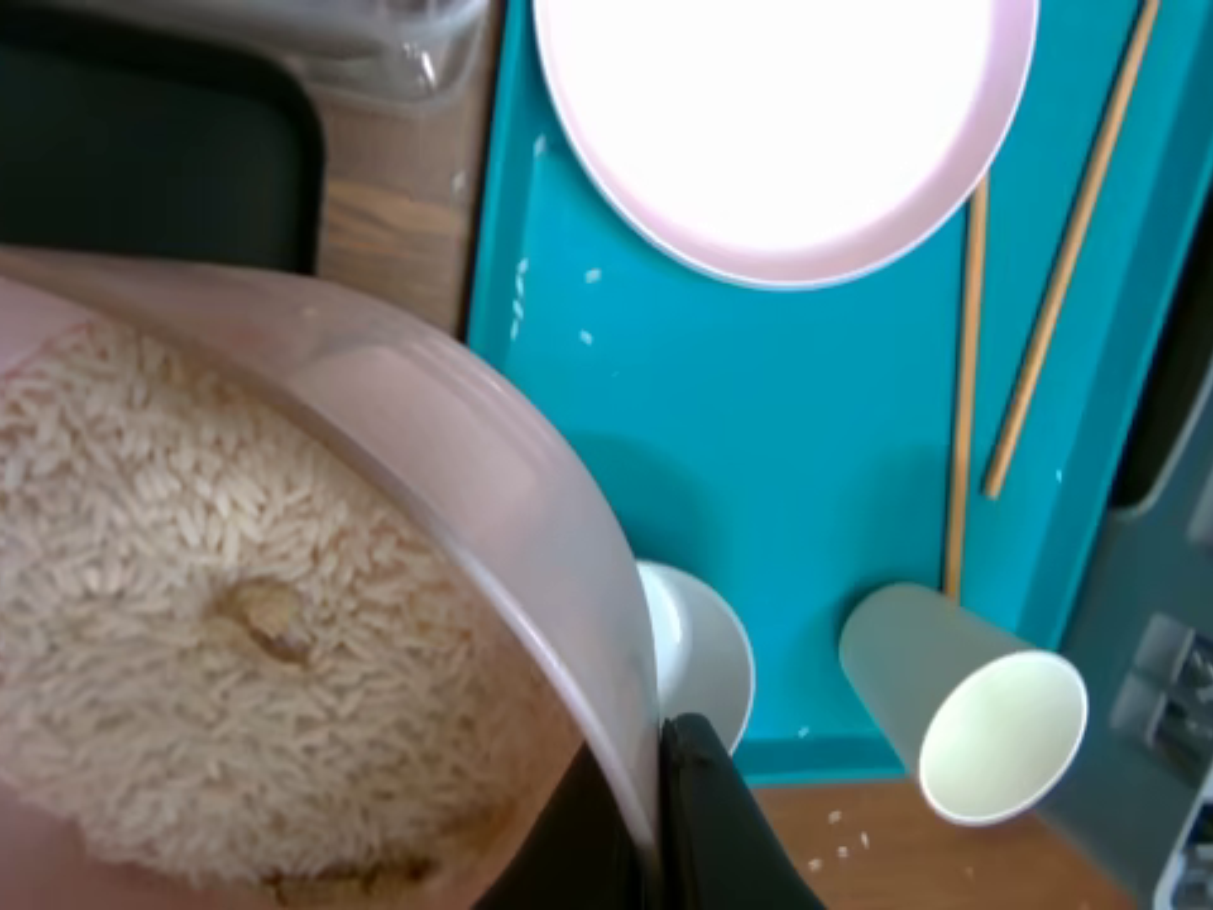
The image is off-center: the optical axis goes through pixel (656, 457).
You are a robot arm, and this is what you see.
What are the camera-frame x, y, z coordinates of the white cup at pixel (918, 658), in centimetres? The axes are x right, y down, z forward.

(10.6, 8.0, 32.8)

